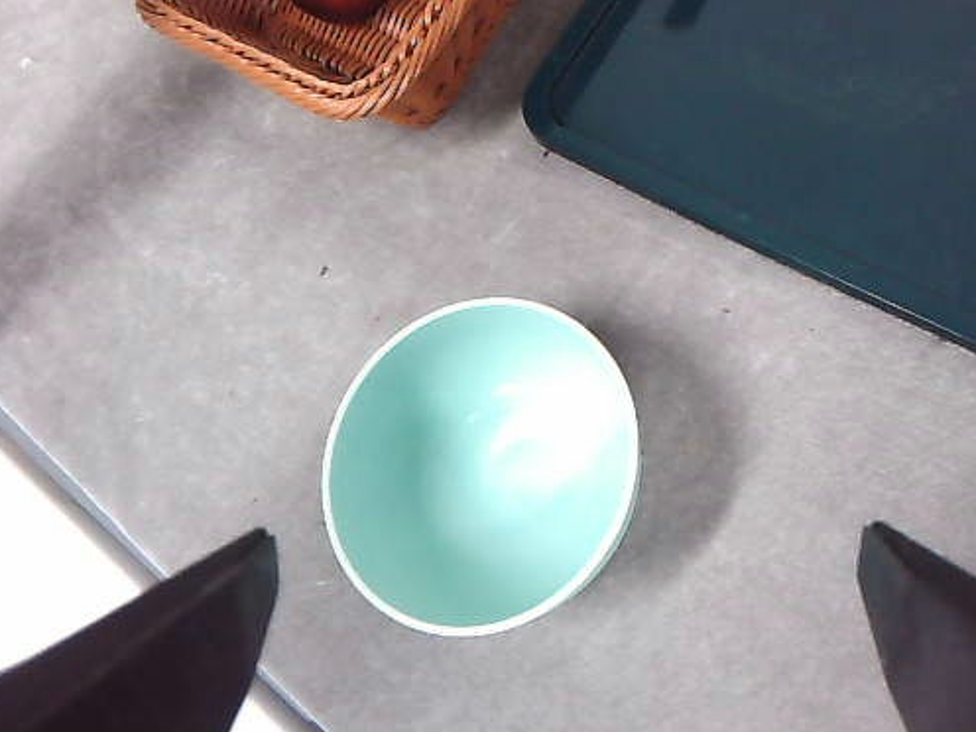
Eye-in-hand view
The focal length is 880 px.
**So in this frame, is the gripper off to the right or the left of the dark flat tray at (868,109)?**
left

**moving the gripper 60 cm forward: do the fingertips end up past the dark flat tray at (868,109)? Answer yes or no.**
yes

